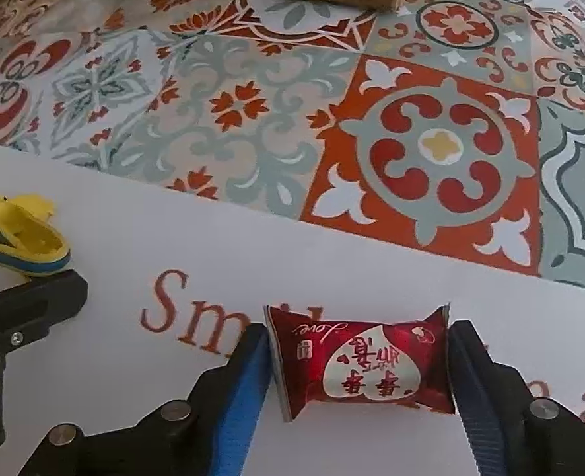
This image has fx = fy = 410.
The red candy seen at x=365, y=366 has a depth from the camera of ten centimetres.
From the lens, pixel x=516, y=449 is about six centimetres away.
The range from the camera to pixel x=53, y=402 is thirteen centimetres.
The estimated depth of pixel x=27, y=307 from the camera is eleven centimetres.
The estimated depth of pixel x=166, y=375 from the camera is thirteen centimetres.
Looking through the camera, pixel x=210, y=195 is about sixteen centimetres away.
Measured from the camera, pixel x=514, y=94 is seventeen centimetres away.
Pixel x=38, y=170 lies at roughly eighteen centimetres from the camera.
